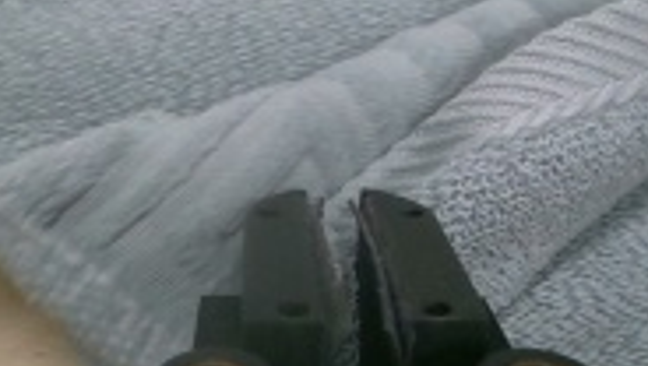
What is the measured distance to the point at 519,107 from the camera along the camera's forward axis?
0.460 feet

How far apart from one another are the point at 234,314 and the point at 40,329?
0.091 feet

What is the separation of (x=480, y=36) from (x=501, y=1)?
1.4 cm

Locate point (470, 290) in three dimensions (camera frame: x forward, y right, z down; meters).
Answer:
(0.082, 0.015, 0.011)

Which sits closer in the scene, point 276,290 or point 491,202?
point 276,290

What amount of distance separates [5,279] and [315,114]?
56 mm

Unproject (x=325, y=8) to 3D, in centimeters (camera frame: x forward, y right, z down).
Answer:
(15.2, 0.0, -3.4)

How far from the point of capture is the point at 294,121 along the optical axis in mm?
124

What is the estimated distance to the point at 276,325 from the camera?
77 millimetres

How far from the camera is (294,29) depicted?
0.475 ft

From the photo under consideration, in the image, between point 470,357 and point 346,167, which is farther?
point 346,167

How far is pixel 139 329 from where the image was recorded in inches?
3.76

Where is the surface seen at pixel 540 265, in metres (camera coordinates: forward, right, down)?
(0.131, 0.036, 0.014)

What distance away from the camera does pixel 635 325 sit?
5.17 inches

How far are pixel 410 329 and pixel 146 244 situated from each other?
0.04 meters

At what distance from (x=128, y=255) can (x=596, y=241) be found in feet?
0.28

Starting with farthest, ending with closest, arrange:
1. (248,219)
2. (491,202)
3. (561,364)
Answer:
(491,202), (248,219), (561,364)

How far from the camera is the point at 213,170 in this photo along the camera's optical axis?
113mm

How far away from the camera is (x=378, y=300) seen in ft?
0.29

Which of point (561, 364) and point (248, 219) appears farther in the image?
point (248, 219)

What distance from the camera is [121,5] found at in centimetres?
13.4

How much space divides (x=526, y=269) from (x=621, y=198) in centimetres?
3.1

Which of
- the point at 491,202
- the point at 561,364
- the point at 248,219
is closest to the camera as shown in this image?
the point at 561,364
